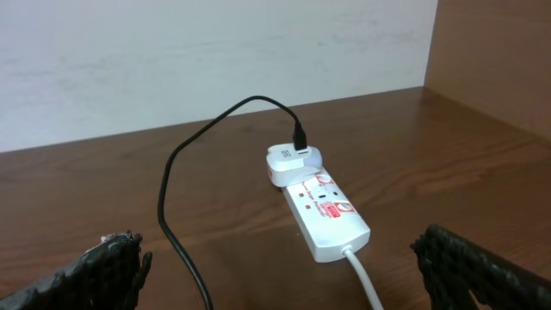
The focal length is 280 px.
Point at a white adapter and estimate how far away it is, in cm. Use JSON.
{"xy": [294, 164], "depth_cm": 34.1}
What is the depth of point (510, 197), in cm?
34.0
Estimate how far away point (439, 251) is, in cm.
7.9
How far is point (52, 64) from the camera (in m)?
0.495
